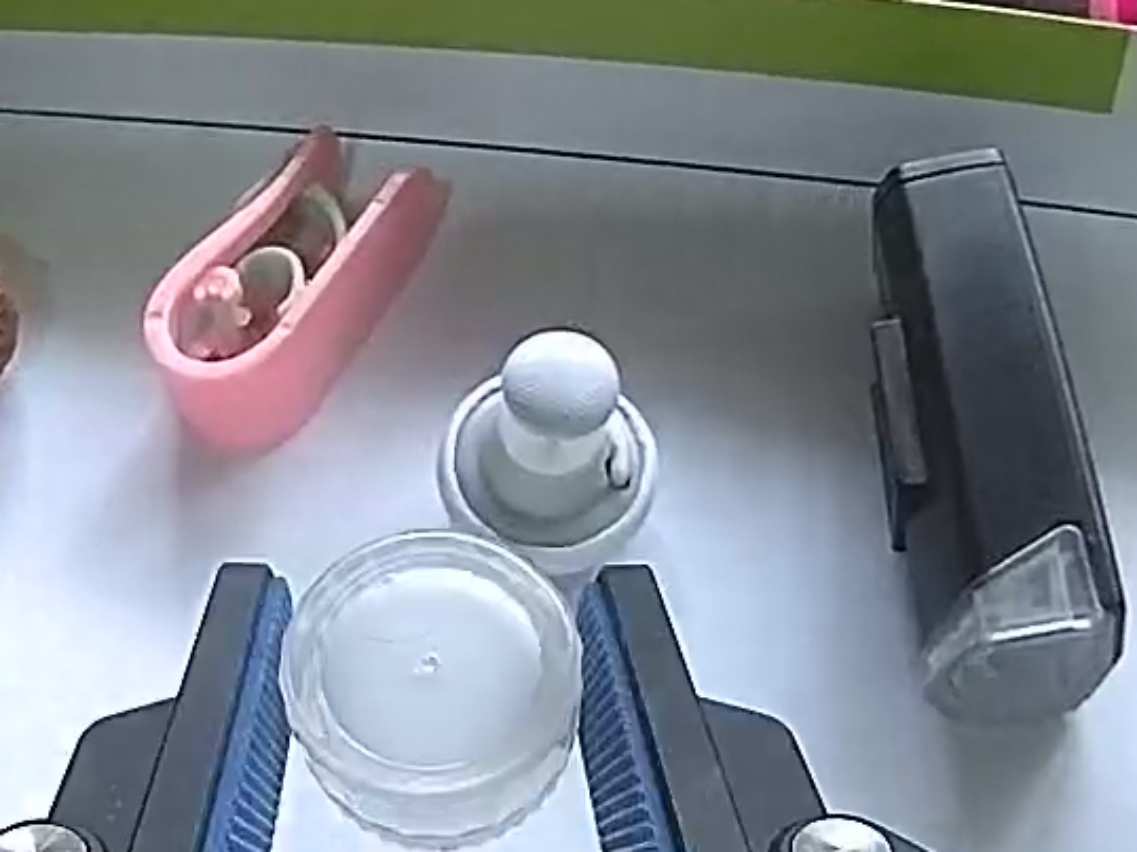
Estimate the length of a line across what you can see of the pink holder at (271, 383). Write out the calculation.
True size ≈ 2.5 cm
Opposite edges: (213, 232), (364, 341)
Size in pixels = √((364 - 213)² + (341 - 232)²) = 186 px
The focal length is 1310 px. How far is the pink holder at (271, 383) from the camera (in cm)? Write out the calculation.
Distance from the camera = focal length · true size / size in pixels = 1310 · 2.5 / 186 = 17.6 cm
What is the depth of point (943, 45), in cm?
16.3
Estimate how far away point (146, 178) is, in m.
0.211
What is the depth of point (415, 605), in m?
0.114
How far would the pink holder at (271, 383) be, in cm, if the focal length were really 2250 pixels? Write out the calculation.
Distance from the camera = focal length · true size / size in pixels = 2250 · 2.5 / 186 = 30.2 cm
